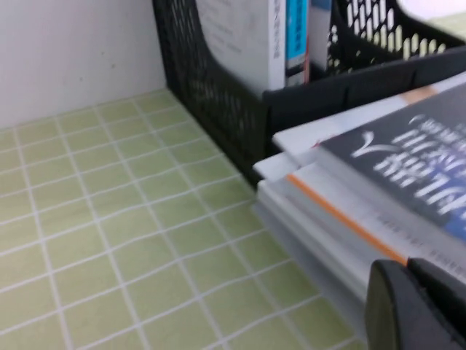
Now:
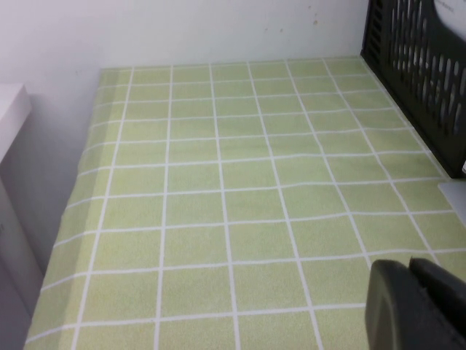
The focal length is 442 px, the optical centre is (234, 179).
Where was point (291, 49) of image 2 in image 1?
[97, 95]
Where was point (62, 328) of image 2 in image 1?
out of view
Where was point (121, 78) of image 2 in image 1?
out of view
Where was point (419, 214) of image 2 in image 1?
[239, 239]
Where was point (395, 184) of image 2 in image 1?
[215, 215]
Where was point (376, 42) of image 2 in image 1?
[175, 76]
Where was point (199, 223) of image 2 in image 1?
[31, 319]
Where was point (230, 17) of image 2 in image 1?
[21, 77]
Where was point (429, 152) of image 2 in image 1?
[238, 175]
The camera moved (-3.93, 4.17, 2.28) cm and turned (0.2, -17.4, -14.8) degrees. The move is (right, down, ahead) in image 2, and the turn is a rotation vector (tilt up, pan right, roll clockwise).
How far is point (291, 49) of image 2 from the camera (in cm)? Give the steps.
Same point in image 1: (97, 95)
Lens distortion: small
With the camera's turn undone = (97, 95) rotated by (-0.2, 17.4, 14.8) degrees = (258, 86)
Disparity in y = 86 − 49 = 37 px
Pixels from centre = 86 − 179 = -93 px
Depth = (focal length × move down − pixels from centre × move ahead) ÷ disparity = (442 × 4.17 − (-93) × 2.28) ÷ 37 = (1843.14 − (-212.04)) ÷ 37 = 2055.18 ÷ 37 = 55.5 cm
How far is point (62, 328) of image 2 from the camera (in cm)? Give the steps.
Same point in image 1: out of view, so can't triangulate
Depth ≈ 26.5 cm
